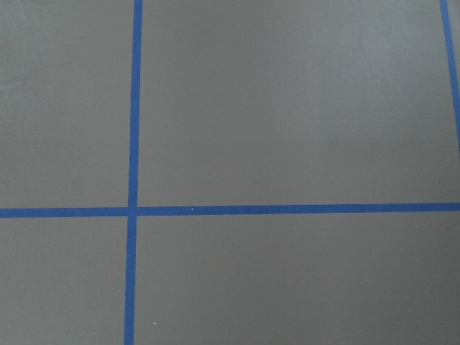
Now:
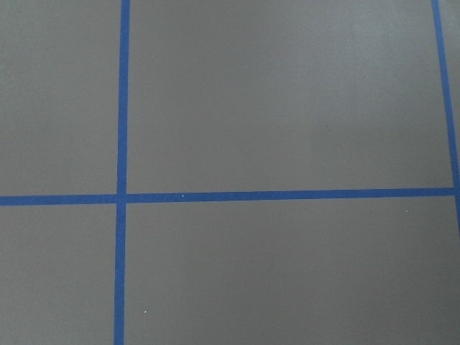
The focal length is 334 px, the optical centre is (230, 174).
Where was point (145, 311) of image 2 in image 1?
[154, 323]
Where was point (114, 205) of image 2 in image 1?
[125, 217]
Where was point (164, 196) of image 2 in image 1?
[174, 209]
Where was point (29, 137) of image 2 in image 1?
[44, 151]
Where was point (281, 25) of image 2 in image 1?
[290, 40]
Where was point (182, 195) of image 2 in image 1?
[192, 208]
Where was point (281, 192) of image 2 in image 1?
[290, 206]
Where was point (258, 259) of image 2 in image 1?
[266, 273]
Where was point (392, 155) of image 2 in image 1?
[402, 169]
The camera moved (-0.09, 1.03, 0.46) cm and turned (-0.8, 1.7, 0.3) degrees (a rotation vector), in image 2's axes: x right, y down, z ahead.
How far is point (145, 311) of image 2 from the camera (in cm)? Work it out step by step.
In image 1: (154, 323)
Lens distortion: small
Corrected for the turn = (154, 323) rotated by (0.8, -1.7, -0.3) degrees = (145, 319)
Parallax in y = 319 − 311 = 8 px, too small to triangulate
Depth ≈ 35.1 cm
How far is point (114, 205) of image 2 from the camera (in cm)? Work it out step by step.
In image 1: (125, 217)
Lens distortion: small
Corrected for the turn = (125, 217) rotated by (0.8, -1.7, -0.3) degrees = (114, 213)
Parallax in y = 213 − 205 = 8 px, too small to triangulate
Depth ≈ 36.1 cm
